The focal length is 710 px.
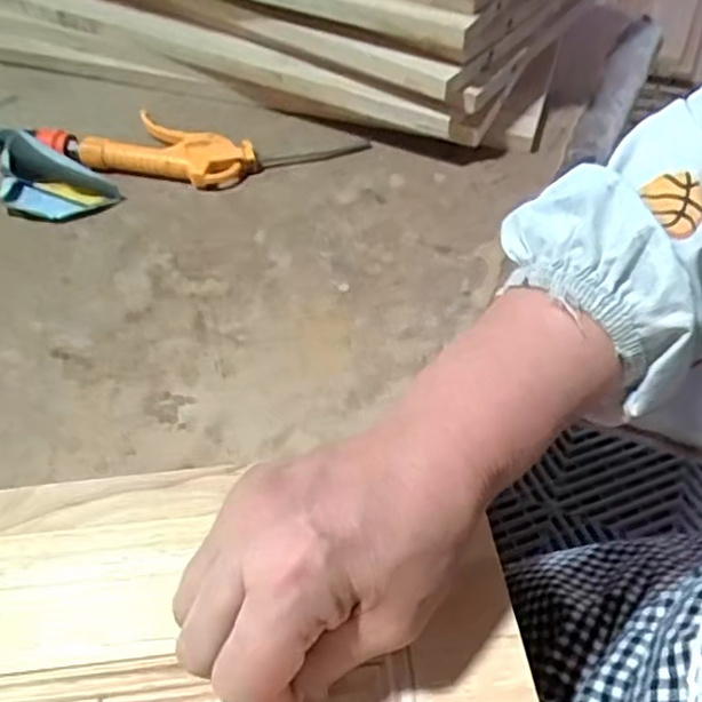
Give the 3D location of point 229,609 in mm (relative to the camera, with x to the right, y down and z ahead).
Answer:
(-41, 88, 242)

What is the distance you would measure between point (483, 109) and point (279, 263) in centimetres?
20.0

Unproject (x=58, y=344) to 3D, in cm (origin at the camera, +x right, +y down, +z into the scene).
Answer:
(-18.1, -0.4, 44.1)

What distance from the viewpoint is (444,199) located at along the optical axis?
53.9cm

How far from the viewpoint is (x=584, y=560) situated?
1.578 ft

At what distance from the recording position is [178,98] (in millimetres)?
645

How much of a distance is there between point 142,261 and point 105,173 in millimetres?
111

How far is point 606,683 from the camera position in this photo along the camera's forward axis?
13.83 inches

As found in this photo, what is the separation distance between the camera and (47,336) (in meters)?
0.447

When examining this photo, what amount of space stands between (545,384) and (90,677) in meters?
0.220

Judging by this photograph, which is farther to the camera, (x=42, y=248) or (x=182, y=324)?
(x=42, y=248)

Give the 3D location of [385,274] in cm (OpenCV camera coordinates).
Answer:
(2.4, -5.1, 48.0)

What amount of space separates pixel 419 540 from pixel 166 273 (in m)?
0.304

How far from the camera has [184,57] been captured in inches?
24.57

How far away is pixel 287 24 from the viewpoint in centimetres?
57.2

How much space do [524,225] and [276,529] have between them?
0.164 metres

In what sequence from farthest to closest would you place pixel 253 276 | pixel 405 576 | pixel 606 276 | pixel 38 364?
1. pixel 253 276
2. pixel 38 364
3. pixel 606 276
4. pixel 405 576

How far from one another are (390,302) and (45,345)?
218 mm

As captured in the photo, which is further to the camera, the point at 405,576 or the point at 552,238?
the point at 552,238

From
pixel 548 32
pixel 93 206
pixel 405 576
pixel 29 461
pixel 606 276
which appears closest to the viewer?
pixel 405 576

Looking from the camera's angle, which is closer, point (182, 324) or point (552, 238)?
point (552, 238)

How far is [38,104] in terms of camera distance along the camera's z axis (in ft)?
2.179

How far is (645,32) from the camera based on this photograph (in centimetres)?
71.2
